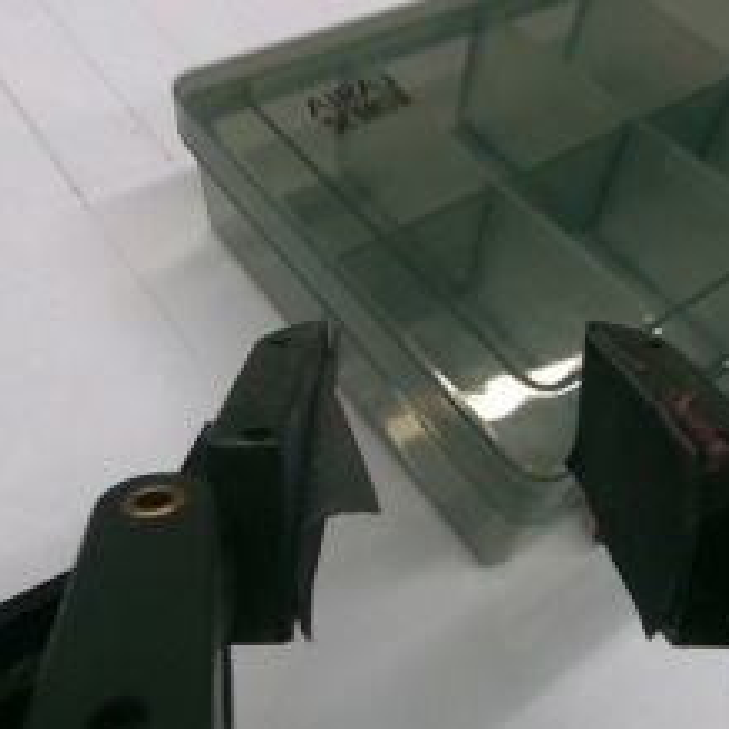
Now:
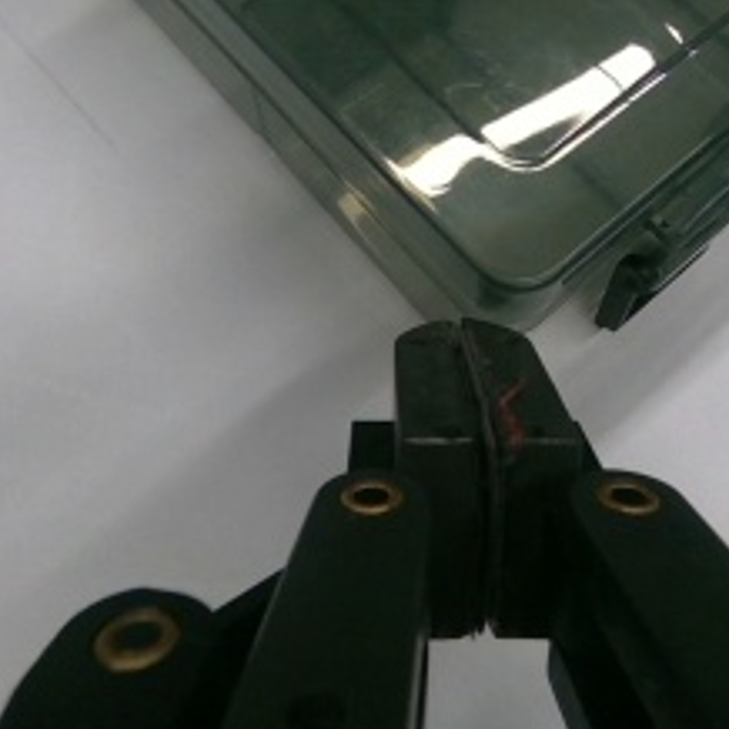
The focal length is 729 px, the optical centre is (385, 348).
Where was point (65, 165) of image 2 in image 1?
[155, 367]
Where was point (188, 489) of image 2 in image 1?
hidden
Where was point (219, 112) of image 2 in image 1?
hidden
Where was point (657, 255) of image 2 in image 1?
hidden
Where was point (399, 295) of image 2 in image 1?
[426, 501]
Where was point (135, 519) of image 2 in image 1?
hidden
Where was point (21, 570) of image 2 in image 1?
hidden
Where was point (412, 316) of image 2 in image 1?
[436, 519]
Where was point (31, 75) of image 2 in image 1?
[139, 296]
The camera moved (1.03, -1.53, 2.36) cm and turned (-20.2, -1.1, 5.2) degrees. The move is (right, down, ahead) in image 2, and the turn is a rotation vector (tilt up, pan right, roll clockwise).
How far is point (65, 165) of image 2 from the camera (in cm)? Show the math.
In image 1: (155, 367)
Lens distortion: small
Without the rotation = (155, 367) rotated by (20.2, 1.1, -5.2) degrees = (150, 124)
Disparity in x = 150 - 65 = 85 px
Pixels from centre = 150 - 385 = -235 px
Depth = (focal length × move right - pixels from centre × move ahead) / disparity = (729 × 1.03 - (-235) × 2.36) / 85 = (750.87 - (-554.6)) / 85 = 1305.47 / 85 = 15.4 cm
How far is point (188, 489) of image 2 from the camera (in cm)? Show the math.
In image 1: hidden, so can't triangulate
Depth ≈ 13.2 cm
